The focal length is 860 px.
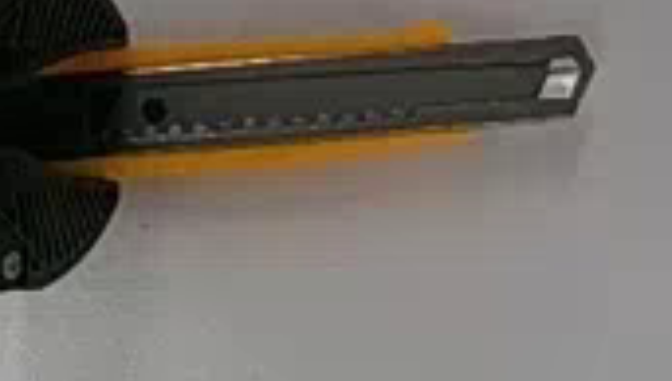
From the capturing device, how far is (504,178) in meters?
0.208

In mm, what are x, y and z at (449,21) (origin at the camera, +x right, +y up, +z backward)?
(29, 42, -209)

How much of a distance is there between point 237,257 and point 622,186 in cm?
9.5

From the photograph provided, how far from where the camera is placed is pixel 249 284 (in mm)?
207

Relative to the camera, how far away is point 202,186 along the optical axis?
0.681 ft

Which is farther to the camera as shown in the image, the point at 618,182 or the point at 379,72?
the point at 618,182

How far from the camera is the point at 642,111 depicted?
0.209m

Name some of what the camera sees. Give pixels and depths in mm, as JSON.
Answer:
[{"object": "snap-off utility knife", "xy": [367, 88], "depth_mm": 186}]

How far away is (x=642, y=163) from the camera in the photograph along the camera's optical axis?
0.683 ft

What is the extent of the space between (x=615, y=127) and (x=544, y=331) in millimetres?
53

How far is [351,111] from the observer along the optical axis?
18.7cm

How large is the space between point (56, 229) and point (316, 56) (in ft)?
0.216

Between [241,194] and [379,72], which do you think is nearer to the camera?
[379,72]

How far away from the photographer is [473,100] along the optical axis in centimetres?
19.1

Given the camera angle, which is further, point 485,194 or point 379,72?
point 485,194

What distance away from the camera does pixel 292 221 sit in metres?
0.208

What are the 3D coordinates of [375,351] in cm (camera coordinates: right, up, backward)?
(1.0, -3.8, -20.7)
